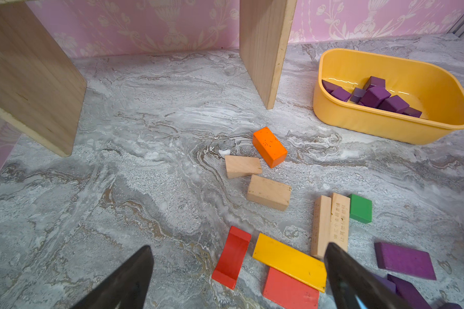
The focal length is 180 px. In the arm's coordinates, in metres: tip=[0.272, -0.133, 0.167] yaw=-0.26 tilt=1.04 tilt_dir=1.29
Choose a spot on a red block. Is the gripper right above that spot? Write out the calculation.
Red block: at (226, 271)
Going straight down, the gripper lands at: (235, 264)
Error right in the picture ≈ -0.011 m
Error up in the picture ≈ -0.007 m
Picture right, in the arm's axes = (cos(yaw), sin(yaw)) = (cos(-0.26), sin(-0.26)) = (0.966, -0.257)
Picture up, in the arm's axes = (-sin(yaw), cos(yaw)) = (0.257, 0.966)
Move = error right × picture right + error up × picture up = -0.011 × (0.966, -0.257) + (-0.007) × (0.257, 0.966) = (-0.012, -0.004) m
Goal = tip + move = (0.272, -0.133) + (-0.012, -0.004) = (0.260, -0.137) m
Length of the move = √((-0.012)² + (-0.004)²) = 0.013 m
Lined up (within 0.02 m)? 0.013 < 0.02, so yes
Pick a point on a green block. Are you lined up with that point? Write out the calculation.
Green block: at (361, 205)
Going straight down, the gripper lands at: (235, 264)
Error right in the picture ≈ 0.184 m
Error up in the picture ≈ 0.068 m
Picture right, in the arm's axes = (cos(yaw), sin(yaw)) = (cos(-0.26), sin(-0.26)) = (0.966, -0.257)
Picture up, in the arm's axes = (-sin(yaw), cos(yaw)) = (0.257, 0.966)
Move = error right × picture right + error up × picture up = 0.184 × (0.966, -0.257) + 0.068 × (0.257, 0.966) = (0.195, 0.018) m
Goal = tip + move = (0.272, -0.133) + (0.195, 0.018) = (0.467, -0.115) m
Length of the move = √(0.195² + 0.018²) = 0.196 m
Lined up (within 0.02 m)? 0.196 ≥ 0.02, so no
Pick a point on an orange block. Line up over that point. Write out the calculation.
Orange block: at (266, 143)
Going straight down, the gripper lands at: (235, 264)
Error right in the picture ≈ 0.050 m
Error up in the picture ≈ 0.162 m
Picture right, in the arm's axes = (cos(yaw), sin(yaw)) = (cos(-0.26), sin(-0.26)) = (0.966, -0.257)
Picture up, in the arm's axes = (-sin(yaw), cos(yaw)) = (0.257, 0.966)
Move = error right × picture right + error up × picture up = 0.050 × (0.966, -0.257) + 0.162 × (0.257, 0.966) = (0.090, 0.144) m
Goal = tip + move = (0.272, -0.133) + (0.090, 0.144) = (0.362, 0.011) m
Length of the move = √(0.090² + 0.144²) = 0.170 m
Lined up to begin with (within 0.02 m)? 0.170 ≥ 0.02, so no
